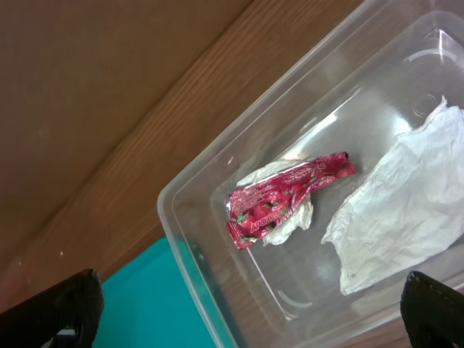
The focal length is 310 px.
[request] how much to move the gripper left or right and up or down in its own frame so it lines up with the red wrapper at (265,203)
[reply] 14 mm to the right, then 88 mm down
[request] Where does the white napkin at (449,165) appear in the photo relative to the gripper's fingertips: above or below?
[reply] above
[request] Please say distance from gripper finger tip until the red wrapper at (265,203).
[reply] 222 mm
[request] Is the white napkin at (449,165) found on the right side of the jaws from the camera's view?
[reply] yes
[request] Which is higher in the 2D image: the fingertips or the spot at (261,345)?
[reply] the fingertips
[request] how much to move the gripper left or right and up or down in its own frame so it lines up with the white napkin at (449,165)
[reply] 168 mm to the right, then 33 mm down
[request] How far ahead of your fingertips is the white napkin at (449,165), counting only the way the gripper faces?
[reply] 172 mm
